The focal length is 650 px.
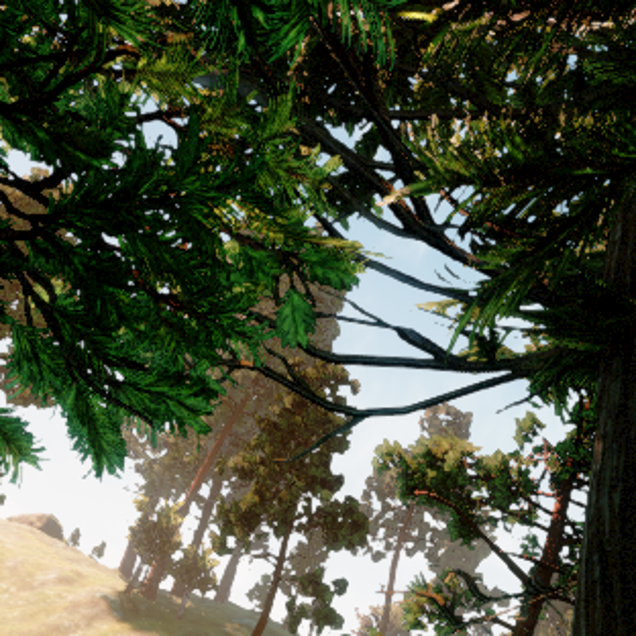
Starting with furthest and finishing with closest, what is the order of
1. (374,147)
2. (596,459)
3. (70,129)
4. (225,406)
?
(225,406), (374,147), (596,459), (70,129)

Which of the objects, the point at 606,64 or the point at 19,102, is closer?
the point at 19,102

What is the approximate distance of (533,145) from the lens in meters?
4.14

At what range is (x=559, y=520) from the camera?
16.5 meters

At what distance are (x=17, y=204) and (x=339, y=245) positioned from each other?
2136 inches

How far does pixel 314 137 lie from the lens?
5.14 meters

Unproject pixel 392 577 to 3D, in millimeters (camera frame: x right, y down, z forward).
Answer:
(8231, 29537, 72387)

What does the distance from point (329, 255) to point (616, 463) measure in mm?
3922

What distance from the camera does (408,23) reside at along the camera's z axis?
9857 mm

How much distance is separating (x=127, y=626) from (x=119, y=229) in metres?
54.9

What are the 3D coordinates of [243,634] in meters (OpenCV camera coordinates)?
(-6.70, 29.11, 55.69)

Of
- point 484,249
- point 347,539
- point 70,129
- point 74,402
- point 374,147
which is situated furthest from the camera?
point 347,539

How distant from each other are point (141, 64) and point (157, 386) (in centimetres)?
84

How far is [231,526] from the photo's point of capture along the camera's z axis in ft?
105

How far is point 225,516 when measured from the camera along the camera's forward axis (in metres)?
32.8

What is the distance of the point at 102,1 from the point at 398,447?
59.0 ft

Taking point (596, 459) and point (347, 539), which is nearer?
point (596, 459)

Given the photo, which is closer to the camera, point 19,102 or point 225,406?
point 19,102

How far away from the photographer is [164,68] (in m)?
1.79

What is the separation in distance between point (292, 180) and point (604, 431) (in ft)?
15.8

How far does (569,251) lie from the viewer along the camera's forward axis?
4557mm

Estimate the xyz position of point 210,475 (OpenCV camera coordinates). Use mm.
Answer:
(-13013, 19172, 75892)

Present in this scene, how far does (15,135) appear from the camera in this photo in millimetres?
2484
